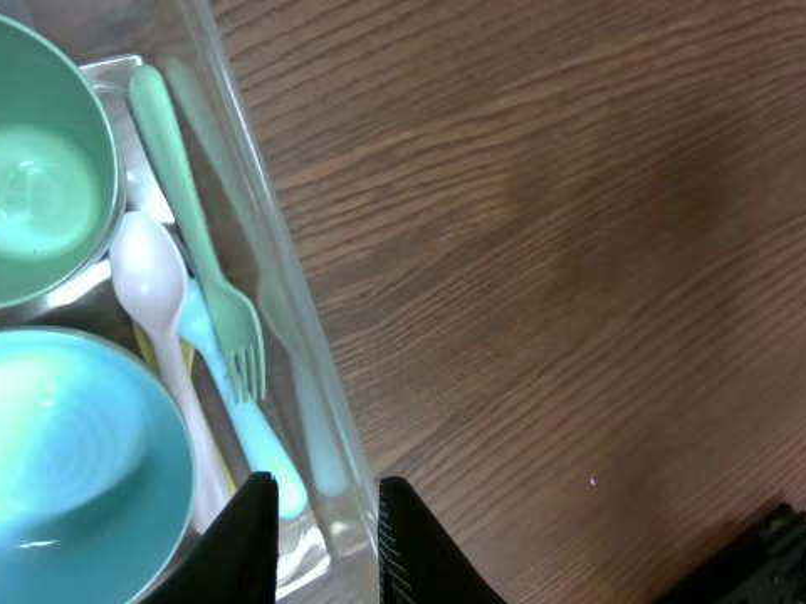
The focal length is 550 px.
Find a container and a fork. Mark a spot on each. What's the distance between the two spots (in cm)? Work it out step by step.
Container: at (115, 34), depth ≈ 25.2 cm
Fork: at (234, 312), depth ≈ 27.4 cm
Gap in the image plane ≈ 14.0 cm
Depth gap = 27.4 - 25.2 = 2.2 cm
Straight-line distance = sqrt(gap in the image plane^2 + depth gap^2) = sqrt(14.0^2 + 2.2^2) = 14.2 cm
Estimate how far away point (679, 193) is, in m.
0.36
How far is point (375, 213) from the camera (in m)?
0.30
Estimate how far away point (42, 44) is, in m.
0.14
